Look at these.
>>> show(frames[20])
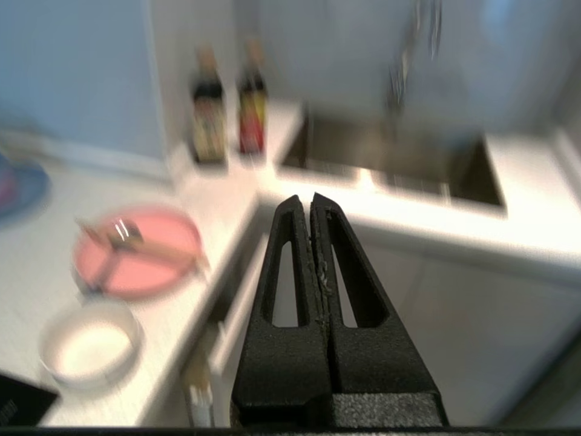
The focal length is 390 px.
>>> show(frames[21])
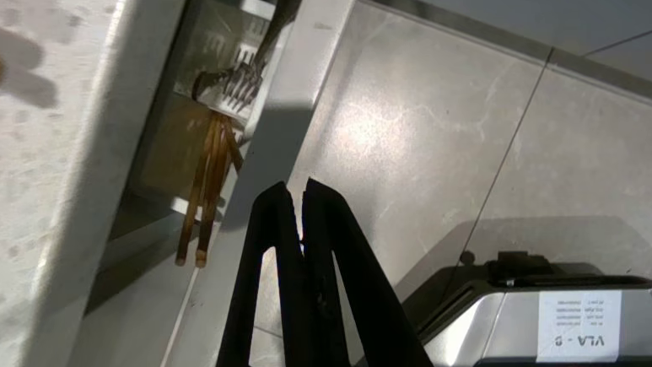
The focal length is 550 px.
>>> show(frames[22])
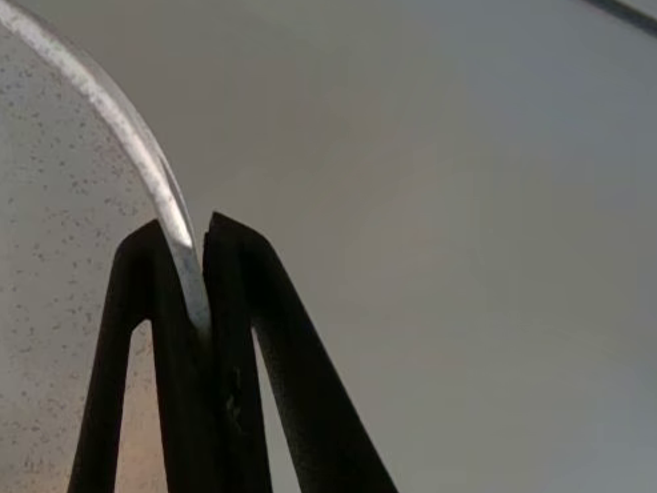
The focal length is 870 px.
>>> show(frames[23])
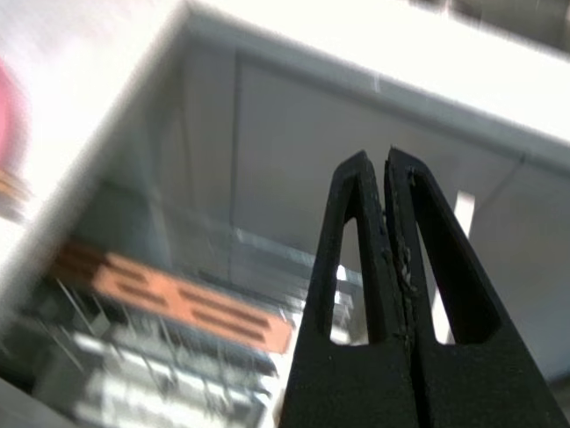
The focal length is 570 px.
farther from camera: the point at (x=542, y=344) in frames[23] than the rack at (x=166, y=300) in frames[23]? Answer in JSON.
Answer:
{"value": true}
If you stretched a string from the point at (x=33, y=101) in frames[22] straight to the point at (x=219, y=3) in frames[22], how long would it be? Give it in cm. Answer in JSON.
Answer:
{"value_cm": 9.3}
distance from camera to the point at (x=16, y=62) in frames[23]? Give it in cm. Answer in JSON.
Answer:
{"value_cm": 50.1}
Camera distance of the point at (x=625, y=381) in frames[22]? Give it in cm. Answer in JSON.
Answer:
{"value_cm": 21.8}
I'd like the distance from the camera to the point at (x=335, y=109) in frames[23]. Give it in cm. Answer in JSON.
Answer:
{"value_cm": 61.3}
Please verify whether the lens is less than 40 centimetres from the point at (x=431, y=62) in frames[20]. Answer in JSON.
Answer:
{"value": false}
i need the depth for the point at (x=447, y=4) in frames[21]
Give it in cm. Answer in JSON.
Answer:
{"value_cm": 82.0}
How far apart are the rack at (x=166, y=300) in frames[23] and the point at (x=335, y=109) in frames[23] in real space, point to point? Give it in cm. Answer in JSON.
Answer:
{"value_cm": 30.1}
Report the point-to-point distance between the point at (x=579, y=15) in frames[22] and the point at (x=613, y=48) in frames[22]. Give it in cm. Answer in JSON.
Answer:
{"value_cm": 1.0}
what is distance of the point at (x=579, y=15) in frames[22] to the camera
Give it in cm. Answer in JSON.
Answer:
{"value_cm": 20.3}
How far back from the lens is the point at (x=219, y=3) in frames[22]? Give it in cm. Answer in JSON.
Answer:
{"value_cm": 22.4}
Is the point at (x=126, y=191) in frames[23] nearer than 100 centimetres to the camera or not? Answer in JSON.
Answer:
{"value": true}
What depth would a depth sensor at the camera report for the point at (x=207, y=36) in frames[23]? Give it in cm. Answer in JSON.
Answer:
{"value_cm": 56.9}
